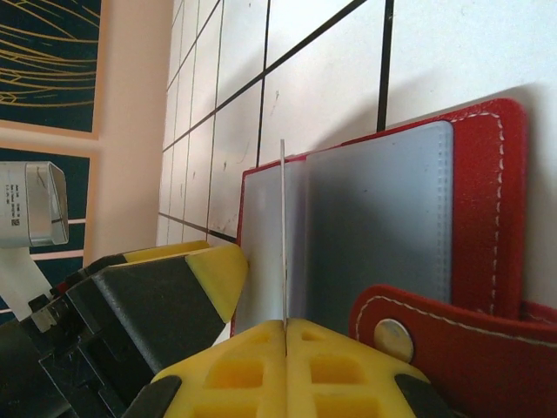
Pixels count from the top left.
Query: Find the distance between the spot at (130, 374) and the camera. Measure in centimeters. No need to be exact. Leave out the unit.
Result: 14
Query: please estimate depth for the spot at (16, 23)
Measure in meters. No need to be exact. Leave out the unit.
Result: 0.53
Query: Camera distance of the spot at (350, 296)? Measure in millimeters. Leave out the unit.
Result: 106
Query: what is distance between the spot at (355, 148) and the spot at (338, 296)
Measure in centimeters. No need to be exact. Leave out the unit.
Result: 5
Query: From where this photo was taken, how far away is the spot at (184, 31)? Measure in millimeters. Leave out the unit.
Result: 449
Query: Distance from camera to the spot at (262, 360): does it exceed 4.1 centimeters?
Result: yes
